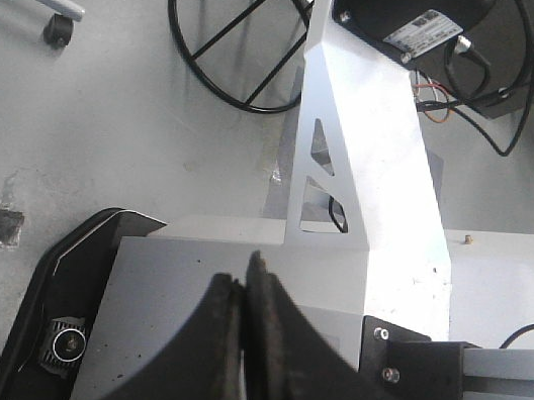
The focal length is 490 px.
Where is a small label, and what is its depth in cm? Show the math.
Position in the image: (425, 32)
Edges: (397, 48), (448, 19)
Apparent size = sqrt((448 - 397)^2 + (48 - 19)^2) = 59 px
Real size ≈ 4.9 cm
Distance from the camera = focal length * real size / apparent size = 490 * 4.9 / 59 = 40.7 cm
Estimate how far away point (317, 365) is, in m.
0.08
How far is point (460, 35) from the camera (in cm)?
44.6
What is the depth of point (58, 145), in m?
1.02
